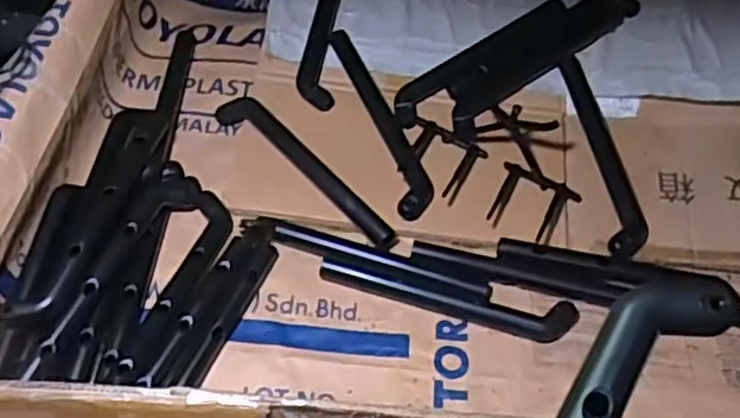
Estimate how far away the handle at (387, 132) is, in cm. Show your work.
Endpoints: (343, 30), (419, 218)
True size ≈ 21.8 cm
Apparent size = √((419 − 343)² + (218 − 30)²) = 203 px
Focal length ≈ 760 px
Depth = focal length × true size ÷ apparent size = 760 × 21.8 ÷ 203 = 81.6 cm
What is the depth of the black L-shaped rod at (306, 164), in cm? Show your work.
Endpoints: (223, 104), (396, 240)
True size ≈ 22.7 cm
Apparent size = √((396 − 223)² + (240 − 104)²) = 220 px
Depth = focal length × true size ÷ apparent size = 760 × 22.7 ÷ 220 = 78.4 cm
